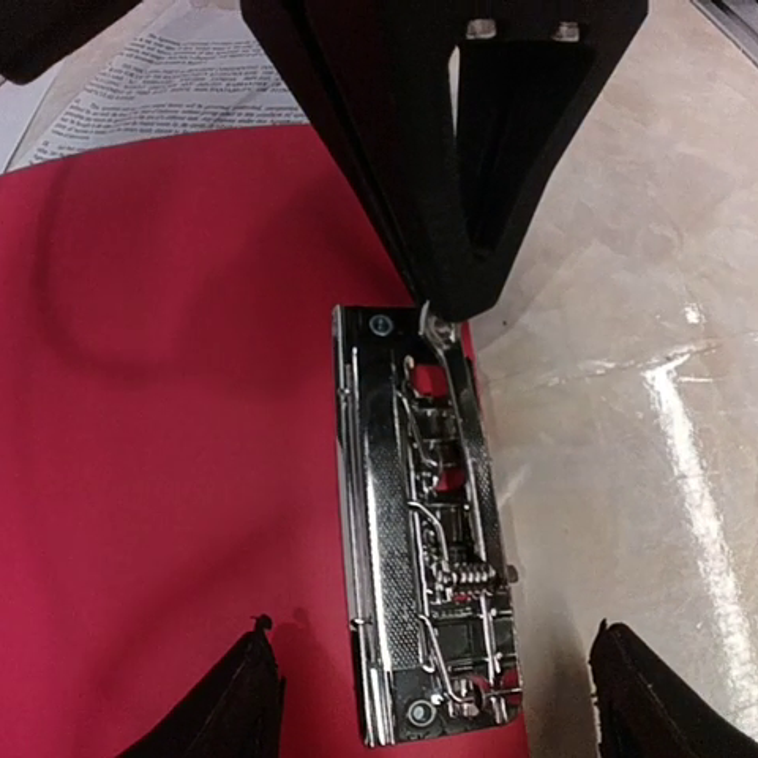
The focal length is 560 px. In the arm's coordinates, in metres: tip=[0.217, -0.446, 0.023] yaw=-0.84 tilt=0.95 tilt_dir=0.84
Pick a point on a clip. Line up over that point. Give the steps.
Clip: pixel (427, 551)
Spot straight below the gripper: (439, 655)
Offset right in the picture: about -0.002 m
Offset up in the picture: about 0.022 m
Picture right, in the arm's axes = (cos(yaw), sin(yaw)) = (cos(-0.84), sin(-0.84)) = (0.667, -0.745)
Picture up, in the arm's axes = (-sin(yaw), cos(yaw)) = (0.745, 0.667)
Move = offset right * picture right + offset up * picture up = -0.002 * (0.667, -0.745) + 0.022 * (0.745, 0.667) = (0.015, 0.016) m
New position = tip + move = (0.217, -0.446) + (0.015, 0.016) = (0.232, -0.430) m
Length of the move = sqrt(0.015^2 + 0.016^2) = 0.022 m
Lined up already (within 0.02 m)? 0.022 >= 0.02, so no
